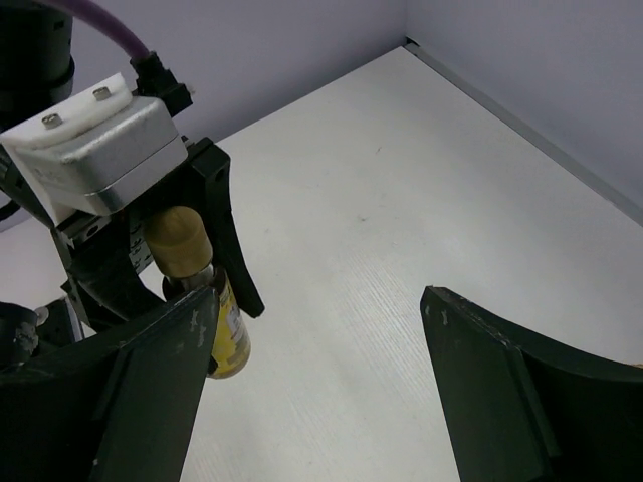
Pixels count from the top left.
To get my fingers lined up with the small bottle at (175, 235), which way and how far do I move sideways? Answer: 0.07 m left or so.
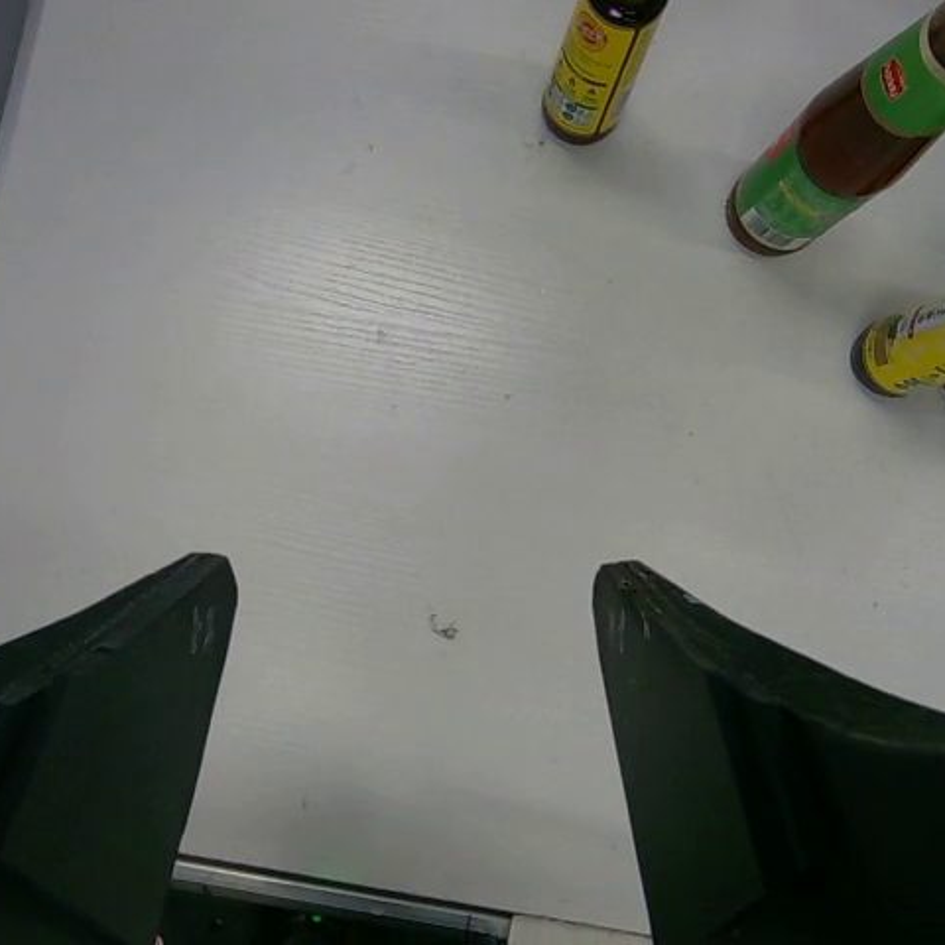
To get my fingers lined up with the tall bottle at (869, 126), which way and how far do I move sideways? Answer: 0.18 m right or so.
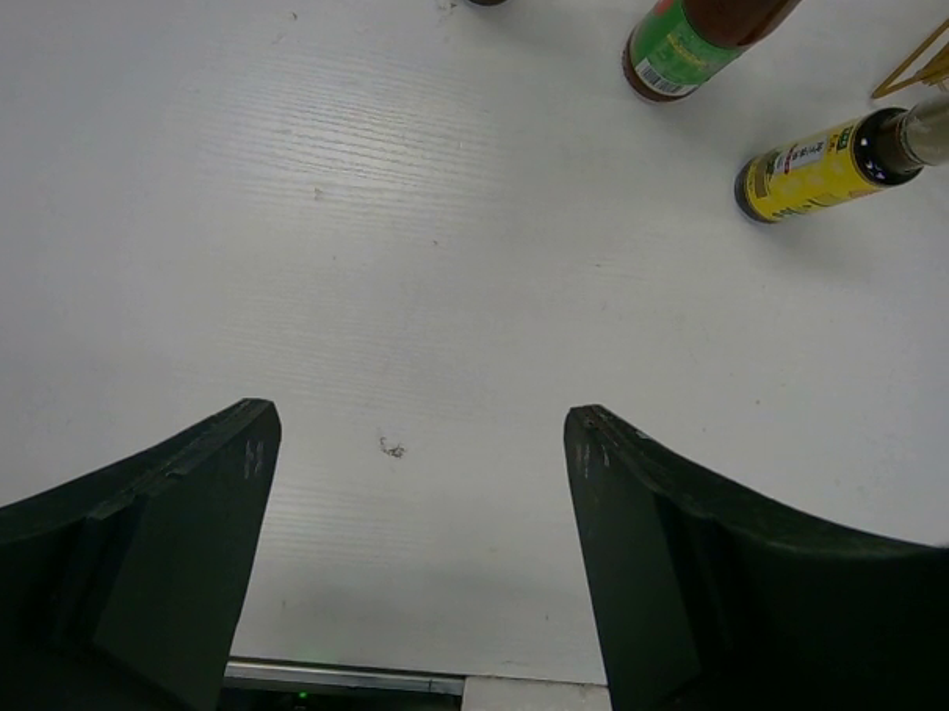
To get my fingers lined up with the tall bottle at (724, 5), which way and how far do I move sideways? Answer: 0.13 m right or so.
